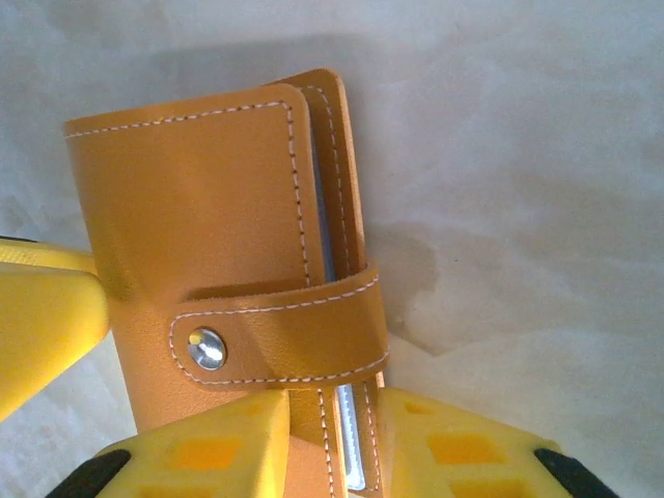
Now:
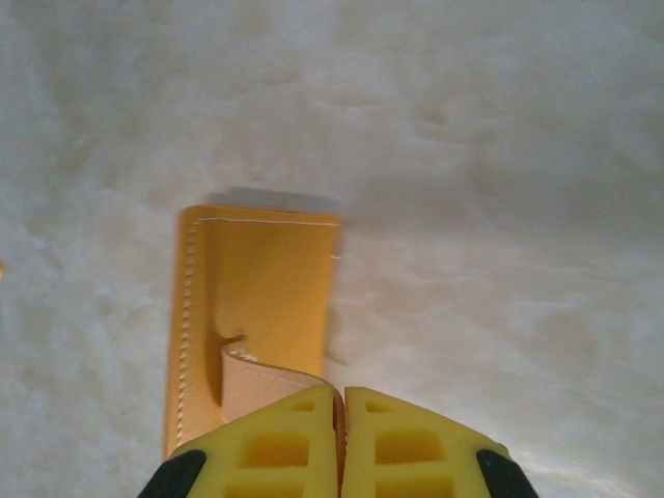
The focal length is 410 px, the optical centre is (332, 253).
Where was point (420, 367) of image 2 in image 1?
[620, 381]
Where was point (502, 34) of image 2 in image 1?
out of view
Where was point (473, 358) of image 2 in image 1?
out of view
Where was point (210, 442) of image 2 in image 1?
on the gripper
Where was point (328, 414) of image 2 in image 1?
on the gripper
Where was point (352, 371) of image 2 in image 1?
[448, 368]
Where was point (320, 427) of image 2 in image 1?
on the gripper
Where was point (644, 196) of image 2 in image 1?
out of view
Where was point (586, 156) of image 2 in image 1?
out of view
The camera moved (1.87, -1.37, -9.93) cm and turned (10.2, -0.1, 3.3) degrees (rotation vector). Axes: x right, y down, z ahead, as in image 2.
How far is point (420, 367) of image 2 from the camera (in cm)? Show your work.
Same point in image 1: (620, 381)
Lens distortion: small
Without the rotation = (620, 381) rotated by (-10.2, 0.1, -3.3) degrees = (652, 448)
Parallax in x = 652 − 420 = 232 px
Pixels from centre = 652 − 332 = 320 px
Depth = (focal length × move right − pixels from centre × move ahead) / parallax = (410 × 1.87 − 320 × (-9.93)) / 232 = (766.7 − (-3177.6)) / 232 = 3944.3 / 232 = 17.0 cm
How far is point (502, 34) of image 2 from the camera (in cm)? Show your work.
Same point in image 1: out of view, so can't triangulate
Estimated depth ≈ 14.3 cm
